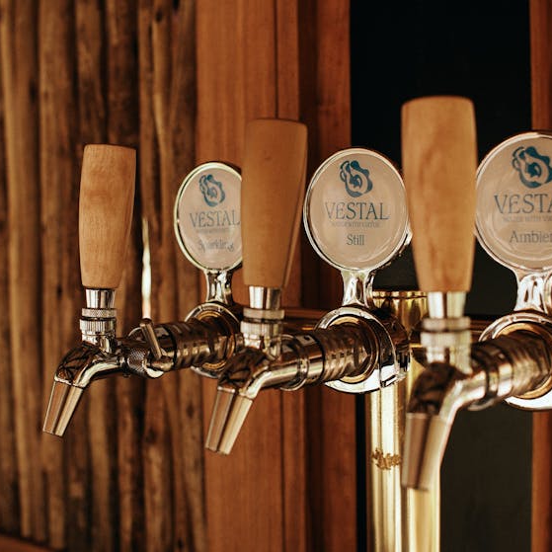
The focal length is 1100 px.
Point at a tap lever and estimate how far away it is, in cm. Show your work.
Position in the image: (441, 190)
Endpoints: (435, 97), (445, 290)
Size in pixels = sqrt((445 - 435)^2 + (290 - 97)^2) = 193 px
True size: about 9.9 cm
Depth = focal length * true size / size in pixels = 1100 * 9.9 / 193 = 56.4 cm
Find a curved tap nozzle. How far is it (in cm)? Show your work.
Position in the image: (133, 360)
Endpoints: (50, 392), (222, 327)
Size in pixels = sqrt((222 - 50)^2 + (392 - 327)^2) = 184 px
True size: about 12.0 cm
Depth = focal length * true size / size in pixels = 1100 * 12.0 / 184 = 71.7 cm
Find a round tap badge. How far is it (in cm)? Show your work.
Position in the image: (540, 202)
Endpoints: (534, 132), (546, 272)
Size in pixels = sqrt((546 - 534)^2 + (272 - 132)^2) = 141 px
True size: about 8.9 cm
Depth = focal length * true size / size in pixels = 1100 * 8.9 / 141 = 69.4 cm
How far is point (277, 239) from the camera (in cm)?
63.2
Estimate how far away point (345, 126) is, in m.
0.931
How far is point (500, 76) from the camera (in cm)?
84.5
